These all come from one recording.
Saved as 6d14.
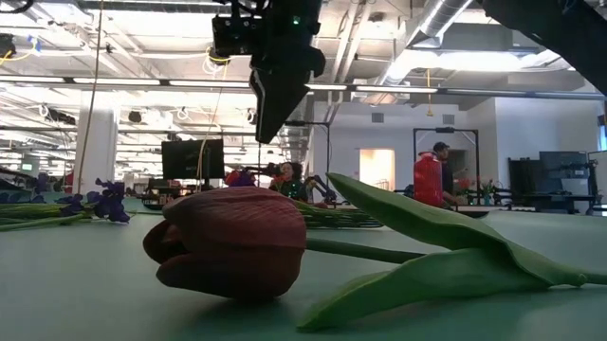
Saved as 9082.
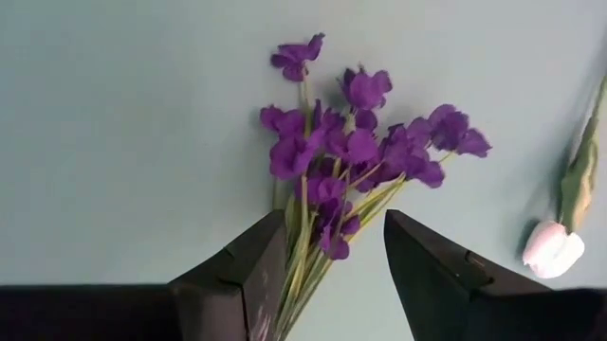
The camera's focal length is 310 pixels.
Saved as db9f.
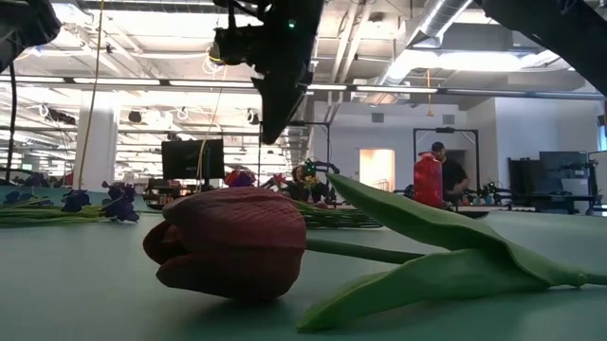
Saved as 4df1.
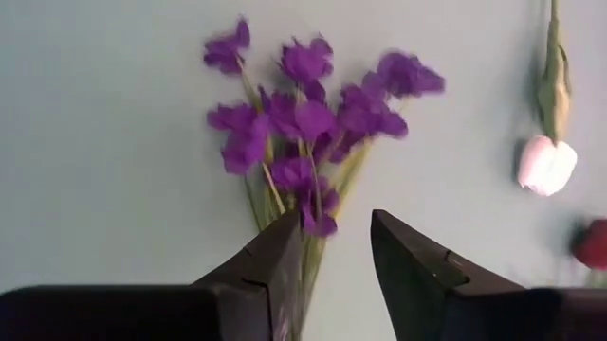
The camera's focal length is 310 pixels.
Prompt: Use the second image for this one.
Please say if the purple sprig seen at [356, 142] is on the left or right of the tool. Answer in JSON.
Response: {"result": "right"}

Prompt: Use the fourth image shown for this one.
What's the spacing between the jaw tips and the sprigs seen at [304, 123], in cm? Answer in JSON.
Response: {"result_cm": 6.4}

